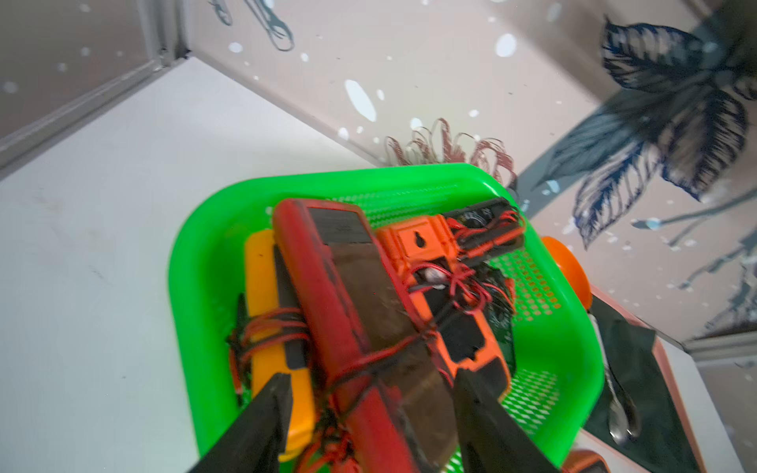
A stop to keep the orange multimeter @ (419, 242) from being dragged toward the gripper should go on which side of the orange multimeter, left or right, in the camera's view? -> left
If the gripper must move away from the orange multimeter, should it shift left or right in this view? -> left
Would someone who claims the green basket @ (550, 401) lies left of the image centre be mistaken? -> yes
